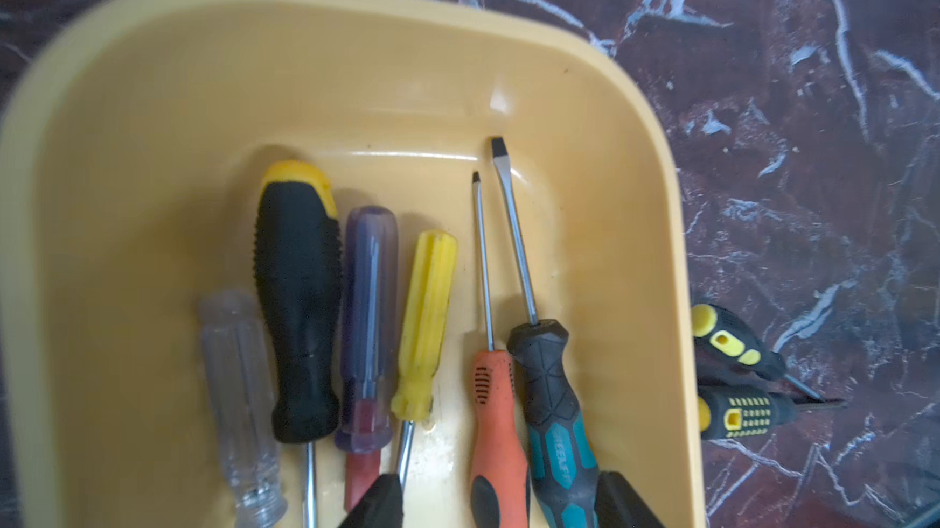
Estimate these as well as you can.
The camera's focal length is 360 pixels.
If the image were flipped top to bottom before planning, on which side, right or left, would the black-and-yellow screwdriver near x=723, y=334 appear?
Right.
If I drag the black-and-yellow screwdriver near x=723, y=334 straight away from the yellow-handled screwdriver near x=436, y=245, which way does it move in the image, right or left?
Right.
